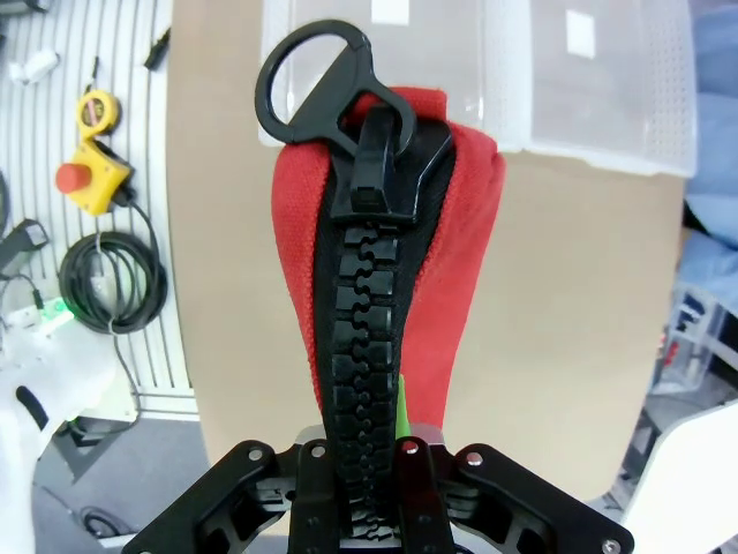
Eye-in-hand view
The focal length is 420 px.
I need to know which of point (179, 406) and point (374, 446) is farther from the camera.
a) point (179, 406)
b) point (374, 446)
Answer: a
Tell me if point (226, 226) is beyond 84 centimetres from the camera.
a) No
b) Yes
Answer: a
Estimate how far point (226, 226) lies from point (179, 406) in the physical scene.
a) 35.5 centimetres
b) 64.9 centimetres
Answer: a
